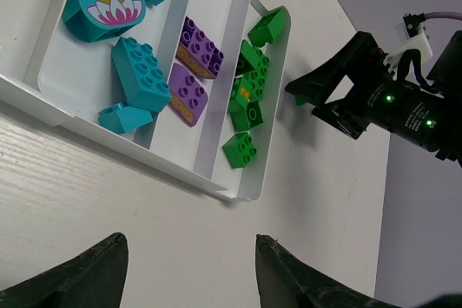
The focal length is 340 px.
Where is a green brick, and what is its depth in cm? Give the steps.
Position in the image: (240, 152)
Opposite edges: (233, 136), (247, 165)
Apparent size = sqrt((247 - 233)^2 + (165 - 136)^2) = 32 px
Physical size: about 3.8 cm
Depth = focal length * physical size / apparent size = 340 * 3.8 / 32 = 40.4 cm
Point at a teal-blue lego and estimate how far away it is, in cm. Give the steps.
Position in the image: (144, 85)
Opposite edges: (128, 37), (153, 111)
Apparent size = sqrt((153 - 128)^2 + (111 - 37)^2) = 78 px
Physical size: about 6.6 cm
Depth = focal length * physical size / apparent size = 340 * 6.6 / 78 = 28.8 cm
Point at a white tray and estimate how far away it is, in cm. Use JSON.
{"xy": [11, 50], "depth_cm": 24.8}
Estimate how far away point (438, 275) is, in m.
0.727
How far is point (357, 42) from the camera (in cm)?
41.0
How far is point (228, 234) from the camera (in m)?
0.418
